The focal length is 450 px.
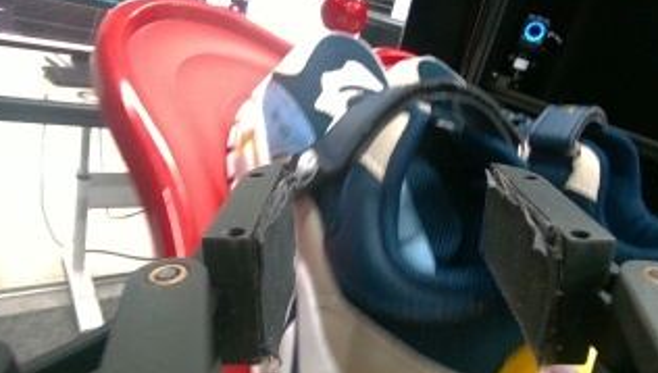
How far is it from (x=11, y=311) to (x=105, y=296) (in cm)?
26.2

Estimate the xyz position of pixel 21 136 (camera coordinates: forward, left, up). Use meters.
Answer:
(1.665, 1.082, 0.175)

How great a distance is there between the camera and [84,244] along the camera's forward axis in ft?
5.370

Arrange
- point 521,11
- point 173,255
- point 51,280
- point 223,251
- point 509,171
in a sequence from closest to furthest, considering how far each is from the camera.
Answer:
point 223,251 < point 509,171 < point 173,255 < point 521,11 < point 51,280

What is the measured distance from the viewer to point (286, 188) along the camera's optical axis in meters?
0.103

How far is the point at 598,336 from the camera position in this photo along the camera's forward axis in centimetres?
7.4

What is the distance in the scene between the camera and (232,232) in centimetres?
8.1

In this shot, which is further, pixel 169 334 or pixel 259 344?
pixel 259 344

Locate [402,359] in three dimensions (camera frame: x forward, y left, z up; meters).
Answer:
(0.131, -0.022, -0.051)

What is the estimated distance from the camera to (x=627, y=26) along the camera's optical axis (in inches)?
46.23

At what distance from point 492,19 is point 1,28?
1.337 meters

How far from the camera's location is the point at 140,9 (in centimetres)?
23.7

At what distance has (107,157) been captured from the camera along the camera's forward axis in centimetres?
167.4

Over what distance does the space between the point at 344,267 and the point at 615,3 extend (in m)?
1.412

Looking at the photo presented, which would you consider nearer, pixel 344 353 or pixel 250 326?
pixel 250 326

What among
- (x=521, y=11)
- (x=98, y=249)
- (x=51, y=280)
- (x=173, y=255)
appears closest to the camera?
(x=173, y=255)

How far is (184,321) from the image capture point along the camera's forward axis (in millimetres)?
64

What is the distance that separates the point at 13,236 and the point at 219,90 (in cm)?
186.9

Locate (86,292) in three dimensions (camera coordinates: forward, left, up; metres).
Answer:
(1.556, 0.816, -0.361)

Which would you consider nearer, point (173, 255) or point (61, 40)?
point (173, 255)

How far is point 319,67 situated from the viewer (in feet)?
0.701

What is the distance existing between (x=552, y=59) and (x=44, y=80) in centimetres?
143.7

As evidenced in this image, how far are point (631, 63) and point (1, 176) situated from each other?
6.586ft
